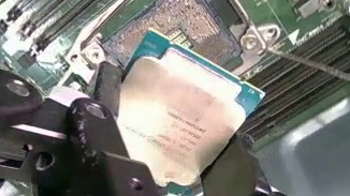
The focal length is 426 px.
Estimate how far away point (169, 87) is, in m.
0.135
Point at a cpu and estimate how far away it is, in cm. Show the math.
Location: (188, 116)
Opposite edges: (121, 87), (224, 145)
Apparent span = sqrt((224 - 121)**2 + (145 - 87)**2) = 118 px
Physical span ~ 4.1 cm
Distance = focal length * physical span / apparent span = 426 * 4.1 / 118 = 14.8 cm
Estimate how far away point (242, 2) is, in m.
0.224
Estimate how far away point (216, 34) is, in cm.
23.1
